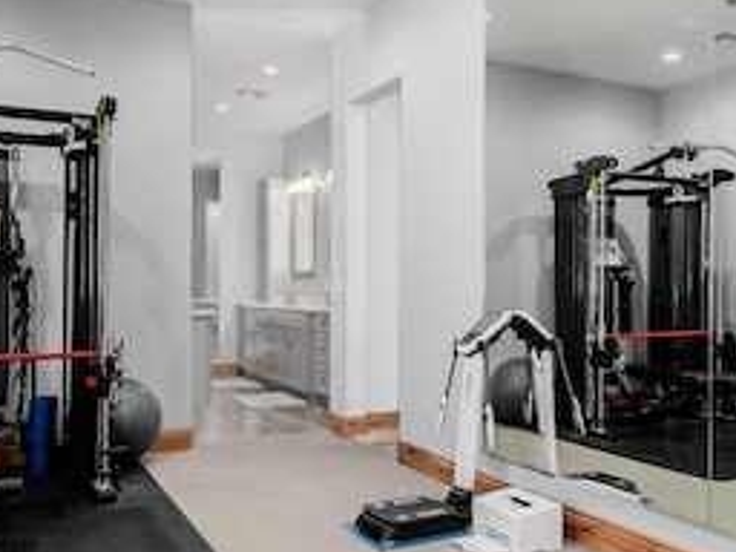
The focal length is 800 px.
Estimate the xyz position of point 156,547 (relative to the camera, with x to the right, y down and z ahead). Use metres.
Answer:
(-0.89, 1.18, 3.58)

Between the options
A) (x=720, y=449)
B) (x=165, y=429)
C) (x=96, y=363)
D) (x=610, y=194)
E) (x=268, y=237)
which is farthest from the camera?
(x=268, y=237)

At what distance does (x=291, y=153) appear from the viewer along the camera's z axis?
9.77 metres

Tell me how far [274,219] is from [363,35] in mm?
4008

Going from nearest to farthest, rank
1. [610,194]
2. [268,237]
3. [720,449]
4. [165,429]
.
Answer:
[720,449], [610,194], [165,429], [268,237]

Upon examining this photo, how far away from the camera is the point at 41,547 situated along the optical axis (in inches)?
144

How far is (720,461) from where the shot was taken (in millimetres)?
2991

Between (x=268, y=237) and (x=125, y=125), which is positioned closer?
(x=125, y=125)

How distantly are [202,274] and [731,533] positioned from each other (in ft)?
29.0

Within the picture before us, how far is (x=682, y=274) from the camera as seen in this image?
3446 mm

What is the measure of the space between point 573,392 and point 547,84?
1.60 metres

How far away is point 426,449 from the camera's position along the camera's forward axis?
483 centimetres

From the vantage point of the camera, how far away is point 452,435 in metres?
4.62

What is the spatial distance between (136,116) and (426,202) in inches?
86.3

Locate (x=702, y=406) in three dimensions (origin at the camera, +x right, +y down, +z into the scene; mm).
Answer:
(1375, 535, 3123)

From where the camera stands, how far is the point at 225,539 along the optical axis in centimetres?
367

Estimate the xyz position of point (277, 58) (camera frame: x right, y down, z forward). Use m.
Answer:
(-0.73, -1.87, 7.15)

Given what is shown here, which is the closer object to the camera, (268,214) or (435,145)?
(435,145)

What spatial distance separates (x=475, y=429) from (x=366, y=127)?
3.12 m

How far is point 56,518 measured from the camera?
4.10m

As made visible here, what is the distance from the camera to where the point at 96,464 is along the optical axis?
452cm

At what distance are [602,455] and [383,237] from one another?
3.00 metres

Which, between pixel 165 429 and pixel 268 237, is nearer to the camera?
pixel 165 429
